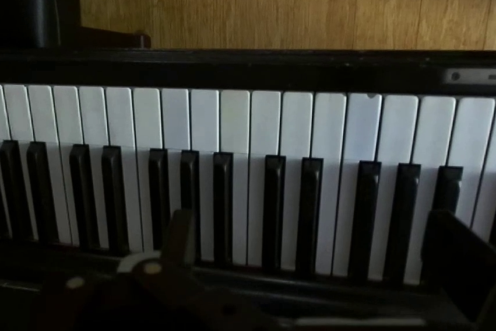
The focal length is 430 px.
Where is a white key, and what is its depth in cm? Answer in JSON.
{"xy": [436, 105], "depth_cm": 29.0}
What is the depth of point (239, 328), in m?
0.086
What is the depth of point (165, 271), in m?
0.115
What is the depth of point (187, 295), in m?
0.099
